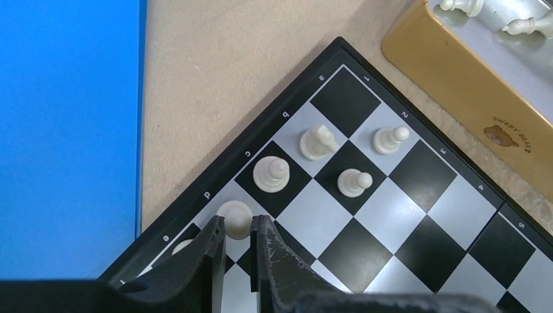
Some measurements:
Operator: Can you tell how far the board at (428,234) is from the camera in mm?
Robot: 198 millimeters or so.
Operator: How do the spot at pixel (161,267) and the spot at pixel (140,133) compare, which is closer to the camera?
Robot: Closer: the spot at pixel (161,267)
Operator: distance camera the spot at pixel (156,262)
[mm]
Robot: Roughly 174 millimeters from the viewpoint.
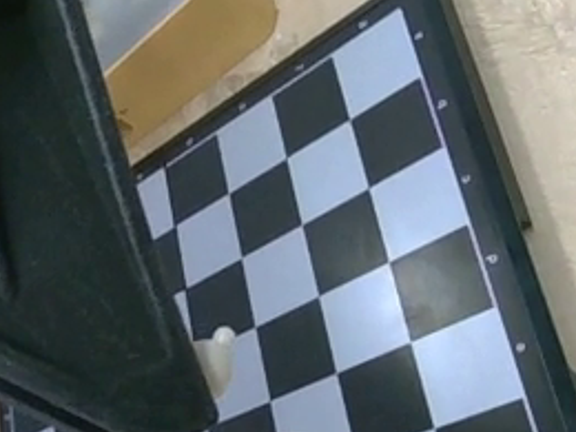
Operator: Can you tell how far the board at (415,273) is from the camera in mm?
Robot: 348 millimeters or so.
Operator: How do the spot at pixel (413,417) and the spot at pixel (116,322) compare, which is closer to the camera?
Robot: Closer: the spot at pixel (116,322)
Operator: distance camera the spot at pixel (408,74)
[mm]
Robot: Roughly 374 millimeters from the viewpoint.
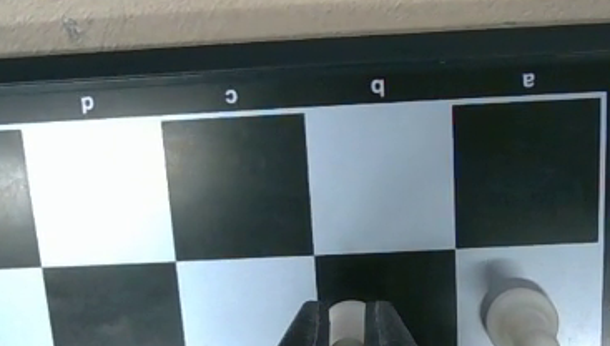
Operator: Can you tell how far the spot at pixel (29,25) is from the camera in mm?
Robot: 179 millimeters or so.
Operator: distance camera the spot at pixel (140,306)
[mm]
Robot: Roughly 168 millimeters from the viewpoint.
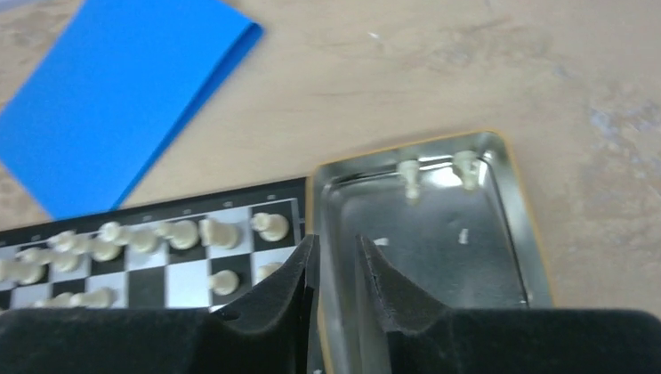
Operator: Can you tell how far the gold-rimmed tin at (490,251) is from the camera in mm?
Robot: 241 millimeters or so.
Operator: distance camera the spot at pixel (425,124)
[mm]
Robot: Roughly 276 millimeters from the viewpoint.
